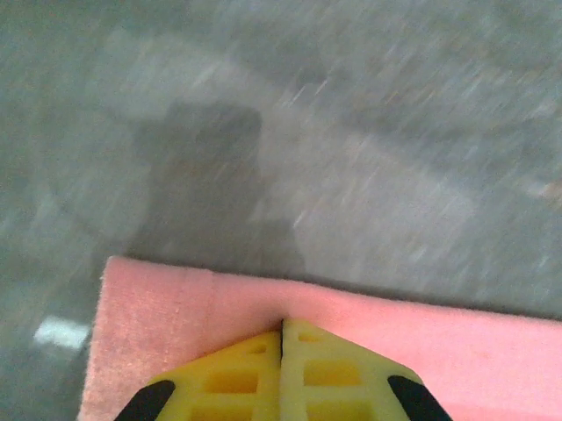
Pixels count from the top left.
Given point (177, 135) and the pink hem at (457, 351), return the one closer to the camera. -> Point (177, 135).
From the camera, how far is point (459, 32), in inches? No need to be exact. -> 4 in.
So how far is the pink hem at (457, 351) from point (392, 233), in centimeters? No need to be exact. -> 4 cm.
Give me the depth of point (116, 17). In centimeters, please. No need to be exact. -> 7 cm.
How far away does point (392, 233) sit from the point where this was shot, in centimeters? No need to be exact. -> 10 cm.
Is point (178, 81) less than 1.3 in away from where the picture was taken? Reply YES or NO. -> NO.
